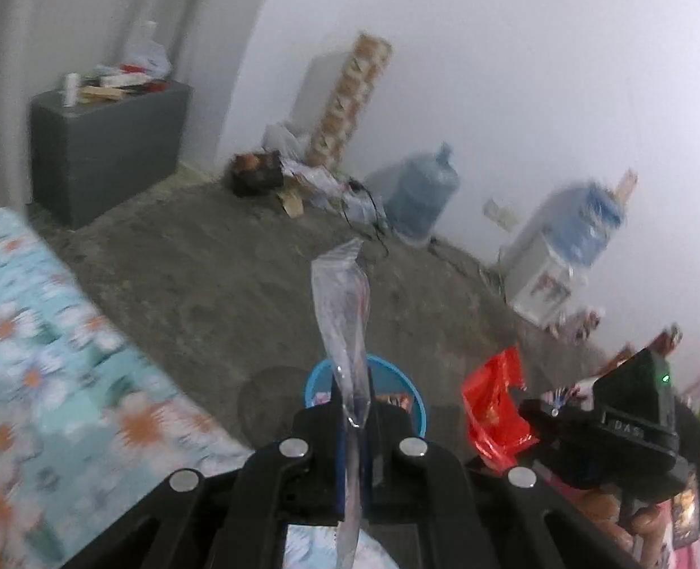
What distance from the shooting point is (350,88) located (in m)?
1.283

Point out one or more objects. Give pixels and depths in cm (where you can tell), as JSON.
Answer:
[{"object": "dispenser", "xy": [548, 267], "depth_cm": 133.8}, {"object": "flowered blue sheet", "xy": [7, 357]}, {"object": "clear plastic wrapper", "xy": [341, 312]}, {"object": "blue bin", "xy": [410, 388], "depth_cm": 67.9}, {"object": "red wrapper", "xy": [495, 405], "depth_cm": 21.3}, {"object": "grey cabinet", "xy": [108, 143], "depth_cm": 77.7}]

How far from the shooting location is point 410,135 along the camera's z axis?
1458 mm

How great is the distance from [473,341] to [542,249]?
0.588 metres

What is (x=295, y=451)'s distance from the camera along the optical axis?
78 millimetres

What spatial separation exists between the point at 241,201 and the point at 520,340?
1.271 m

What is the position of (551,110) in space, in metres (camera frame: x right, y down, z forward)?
(0.885, -0.770, 1.201)

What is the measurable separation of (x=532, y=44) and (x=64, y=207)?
72.69 inches

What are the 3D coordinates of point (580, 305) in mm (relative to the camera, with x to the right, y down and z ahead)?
(1208, 99, 1531)

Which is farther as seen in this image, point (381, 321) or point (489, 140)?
point (489, 140)

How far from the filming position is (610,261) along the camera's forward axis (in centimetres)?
141.4

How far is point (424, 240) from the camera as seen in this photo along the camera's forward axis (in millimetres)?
1551

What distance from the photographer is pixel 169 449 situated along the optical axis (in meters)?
0.187

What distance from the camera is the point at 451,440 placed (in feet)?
2.795

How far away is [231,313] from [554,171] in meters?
1.459

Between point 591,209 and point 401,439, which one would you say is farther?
point 591,209

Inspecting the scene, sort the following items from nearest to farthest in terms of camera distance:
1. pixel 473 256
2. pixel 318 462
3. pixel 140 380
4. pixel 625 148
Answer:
1. pixel 318 462
2. pixel 140 380
3. pixel 625 148
4. pixel 473 256

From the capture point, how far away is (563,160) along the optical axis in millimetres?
1293
